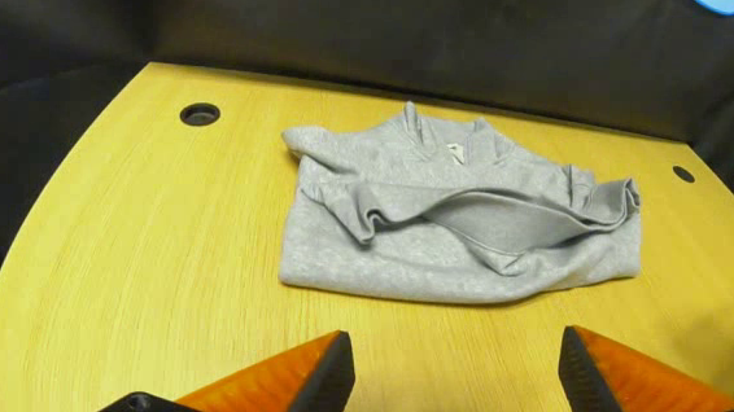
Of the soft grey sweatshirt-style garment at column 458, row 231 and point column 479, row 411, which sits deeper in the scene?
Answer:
The soft grey sweatshirt-style garment at column 458, row 231.
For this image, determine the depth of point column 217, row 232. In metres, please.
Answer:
0.375 m.
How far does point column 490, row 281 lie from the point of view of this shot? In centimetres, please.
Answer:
35.2 cm.
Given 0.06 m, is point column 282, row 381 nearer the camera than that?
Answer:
No.
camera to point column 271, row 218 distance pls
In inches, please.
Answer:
15.7 in.
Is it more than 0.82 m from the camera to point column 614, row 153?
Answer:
No.
